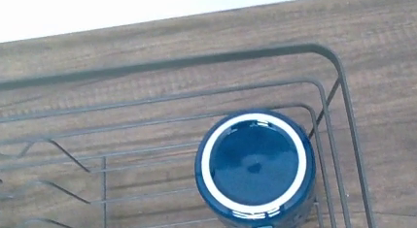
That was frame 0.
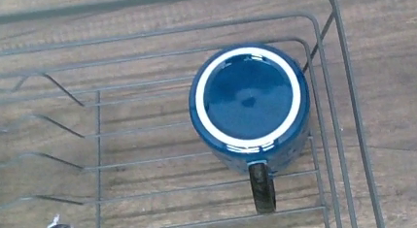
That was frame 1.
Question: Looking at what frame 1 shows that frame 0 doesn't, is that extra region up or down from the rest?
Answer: Down

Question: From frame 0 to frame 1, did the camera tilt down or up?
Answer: Down

